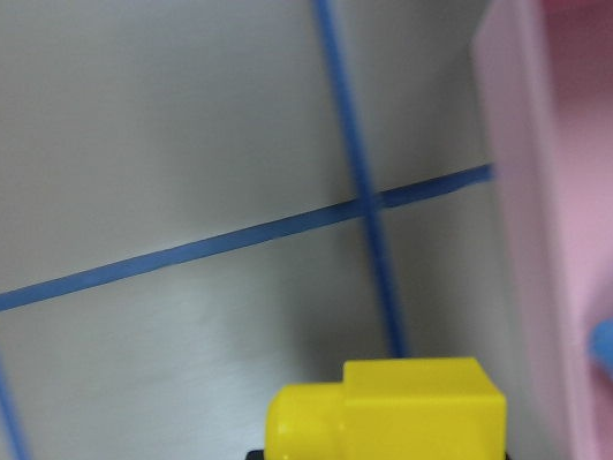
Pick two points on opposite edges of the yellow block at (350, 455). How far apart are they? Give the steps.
Actual size ≈ 5.9 cm
Endpoints: (266, 455), (502, 455)
Size in the image = 502 - 266 = 236 px
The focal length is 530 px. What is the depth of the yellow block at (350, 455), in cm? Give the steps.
Depth = focal length · actual size / size in the image = 530 · 5.9 / 236 = 13.2 cm
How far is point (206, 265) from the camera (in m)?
0.307
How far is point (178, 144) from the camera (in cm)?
29.5
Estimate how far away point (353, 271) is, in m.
0.307
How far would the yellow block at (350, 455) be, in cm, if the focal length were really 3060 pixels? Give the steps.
Depth = focal length · actual size / size in the image = 3060 · 5.9 / 236 = 76.5 cm
